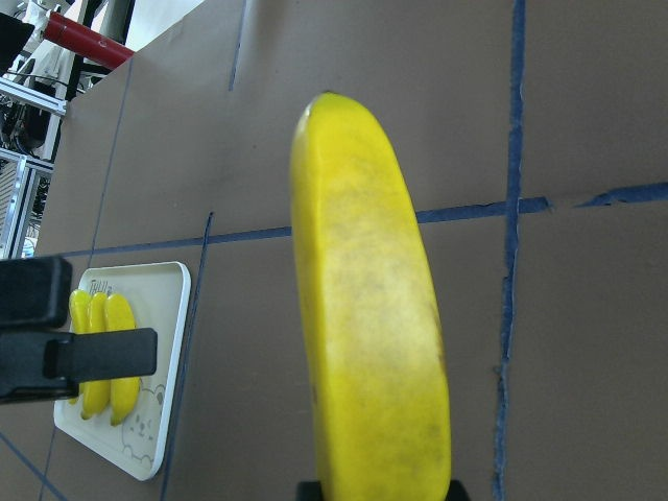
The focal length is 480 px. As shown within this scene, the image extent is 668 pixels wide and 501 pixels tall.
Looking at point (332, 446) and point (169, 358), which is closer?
point (332, 446)

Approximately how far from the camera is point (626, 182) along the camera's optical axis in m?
0.284

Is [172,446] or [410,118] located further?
[172,446]

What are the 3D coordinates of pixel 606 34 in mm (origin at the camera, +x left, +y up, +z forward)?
(-176, 138, 311)

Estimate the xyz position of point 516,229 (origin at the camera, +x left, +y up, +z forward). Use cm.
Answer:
(-12.2, 1.3, 32.6)

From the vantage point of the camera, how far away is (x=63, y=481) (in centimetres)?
75.9

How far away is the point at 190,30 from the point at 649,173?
0.731 meters

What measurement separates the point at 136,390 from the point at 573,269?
0.561m

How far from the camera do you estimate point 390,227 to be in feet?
0.392

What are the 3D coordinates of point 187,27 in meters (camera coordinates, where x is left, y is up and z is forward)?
(0.246, 0.368, 0.801)

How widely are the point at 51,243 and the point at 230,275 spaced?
2.431 feet

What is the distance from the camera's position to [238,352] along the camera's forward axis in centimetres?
51.3

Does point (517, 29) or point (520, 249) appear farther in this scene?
point (517, 29)

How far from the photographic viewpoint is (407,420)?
0.108m

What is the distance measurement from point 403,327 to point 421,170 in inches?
11.73

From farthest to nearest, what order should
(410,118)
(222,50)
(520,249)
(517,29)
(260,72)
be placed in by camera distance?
1. (222,50)
2. (260,72)
3. (410,118)
4. (517,29)
5. (520,249)

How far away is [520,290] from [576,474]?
110 mm

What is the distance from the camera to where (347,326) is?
11.1 cm

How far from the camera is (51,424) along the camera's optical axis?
849 mm

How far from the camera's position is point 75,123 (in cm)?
115.9

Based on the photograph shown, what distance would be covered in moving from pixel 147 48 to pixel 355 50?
601 mm

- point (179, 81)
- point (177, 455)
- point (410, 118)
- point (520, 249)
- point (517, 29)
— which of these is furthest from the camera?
point (179, 81)

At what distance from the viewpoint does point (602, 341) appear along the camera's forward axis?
275mm
